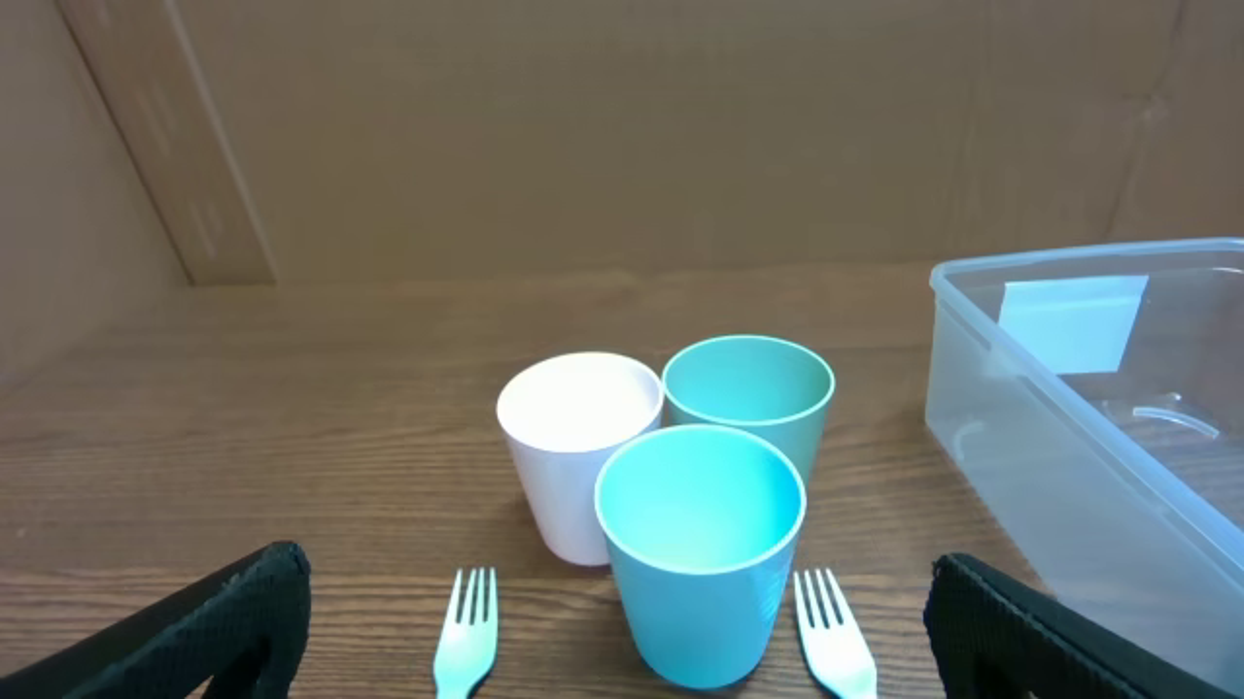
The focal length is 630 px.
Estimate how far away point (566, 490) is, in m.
0.267
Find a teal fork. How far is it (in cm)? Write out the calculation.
Pixel: (469, 633)
Edge pixels: (444, 628), (497, 641)
Size in the image = sqrt((497 - 444)^2 + (641 - 628)^2) = 55 px
Physical size ≈ 2.5 cm
Depth = focal length * physical size / size in the image = 630 * 2.5 / 55 = 28.6 cm
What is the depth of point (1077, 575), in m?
0.241
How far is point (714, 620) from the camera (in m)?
0.213
